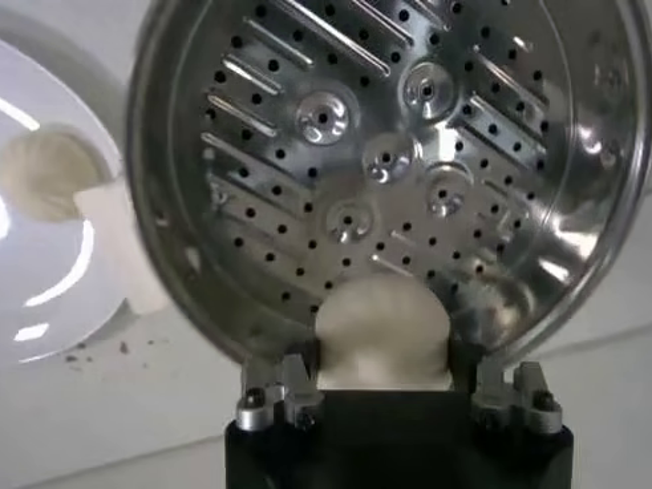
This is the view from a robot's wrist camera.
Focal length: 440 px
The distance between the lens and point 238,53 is 0.273 metres.
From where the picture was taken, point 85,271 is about 0.457 metres away.
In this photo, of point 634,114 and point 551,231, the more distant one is point 551,231.
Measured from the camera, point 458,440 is 0.137 metres away.
